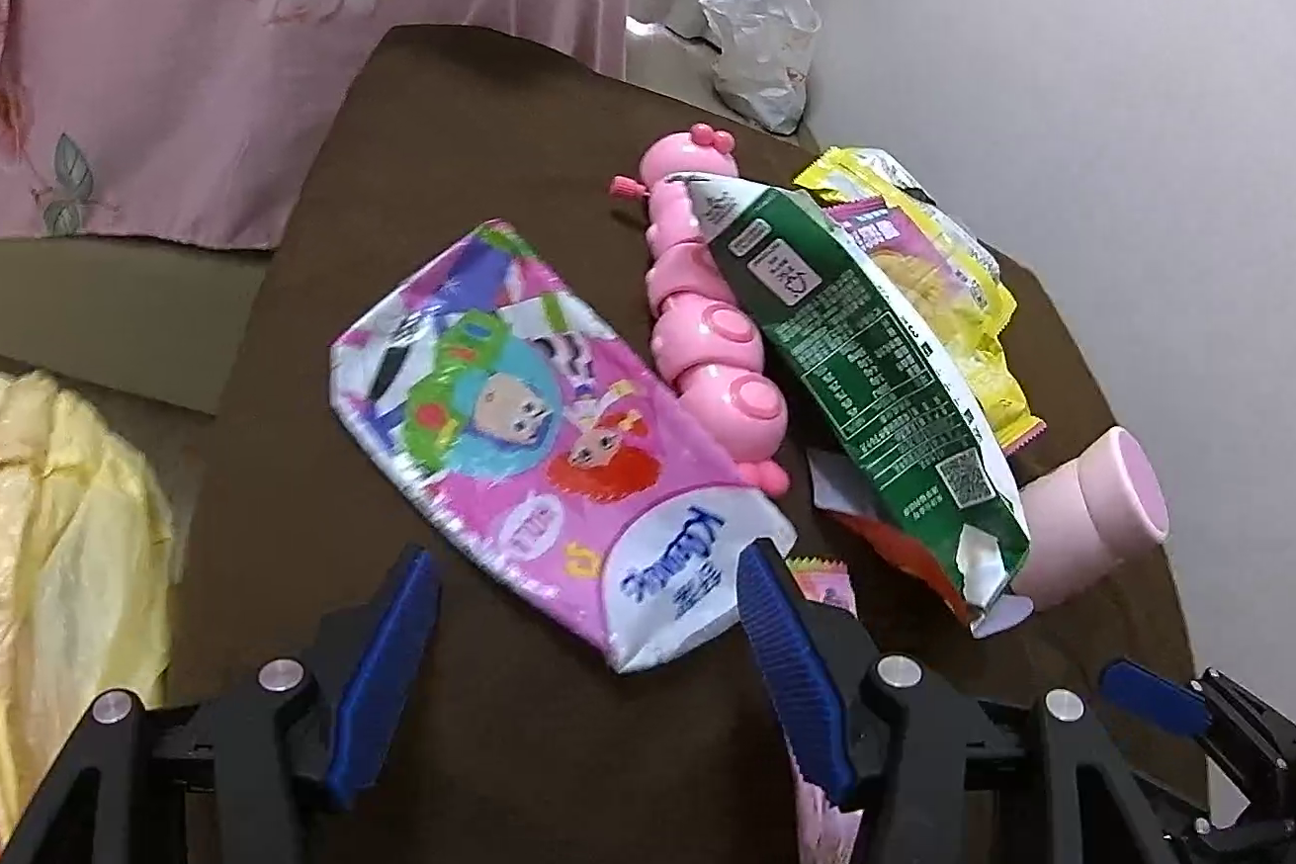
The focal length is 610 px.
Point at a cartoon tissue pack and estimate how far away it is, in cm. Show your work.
Pixel: (548, 451)
Opposite edges: (464, 553), (648, 370)
Size in the image = √((648 - 464)² + (553 - 370)²) = 260 px
Physical size ≈ 6.1 cm
Distance from the camera = focal length × physical size / size in the image = 610 × 6.1 / 260 = 14.3 cm
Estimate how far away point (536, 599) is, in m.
0.125
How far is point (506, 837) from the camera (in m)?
0.099
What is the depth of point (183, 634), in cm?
9.9
